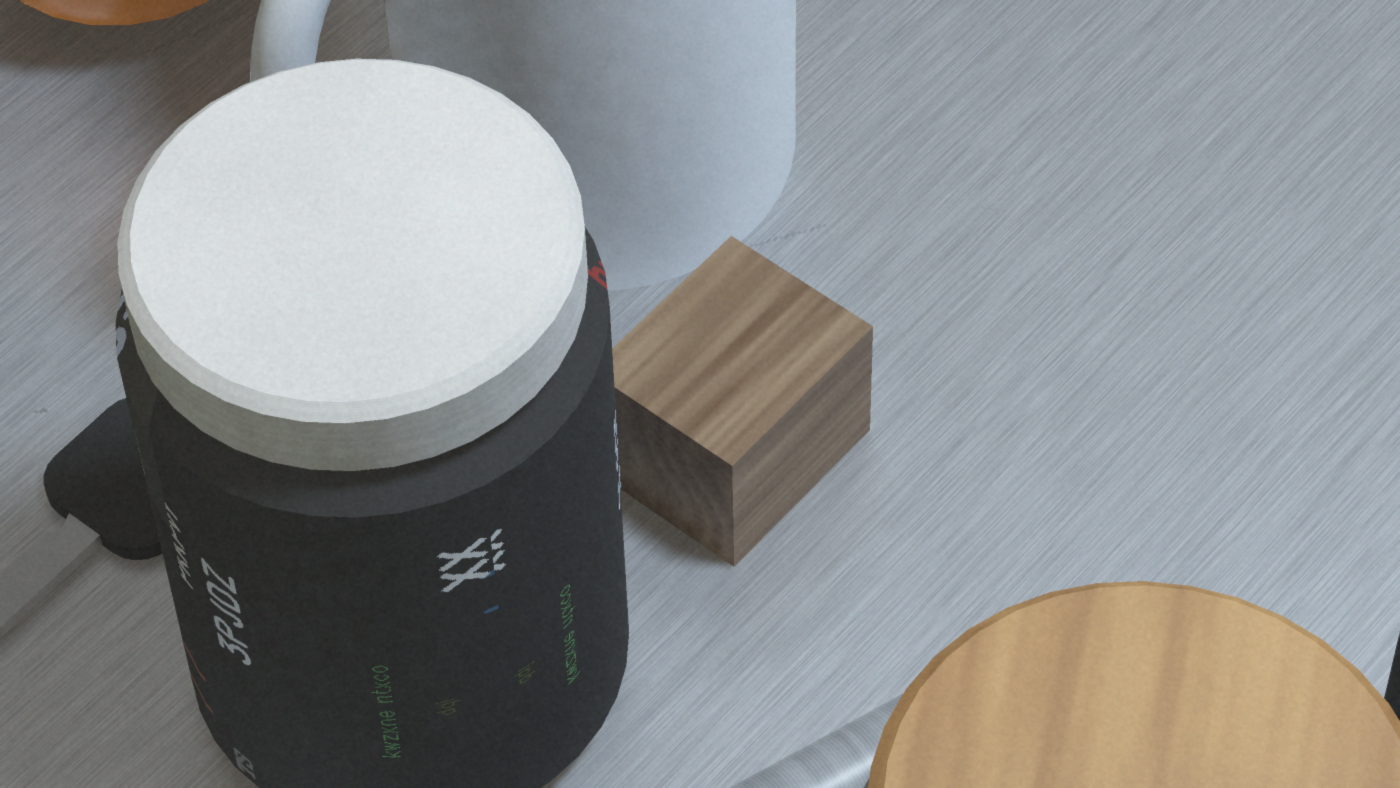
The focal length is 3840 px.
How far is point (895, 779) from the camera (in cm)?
45.4
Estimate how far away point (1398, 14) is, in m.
0.696
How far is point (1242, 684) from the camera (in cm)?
46.1
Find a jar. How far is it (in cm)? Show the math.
Position in the image: (378, 429)
Edge pixels: (136, 441), (615, 413)
Size in the image = √((615 − 136)² + (441 − 413)²) = 480 px
Real size ≈ 6.8 cm
Depth = focal length × real size ÷ size in the image = 3840 × 6.8 ÷ 480 = 54.4 cm
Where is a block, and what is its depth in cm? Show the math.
Position in the image: (738, 398)
Edge pixels: (633, 497), (830, 299)
Size in the image = √((830 − 633)² + (497 − 299)²) = 279 px
Real size ≈ 4.6 cm
Depth = focal length × real size ÷ size in the image = 3840 × 4.6 ÷ 279 = 63.3 cm
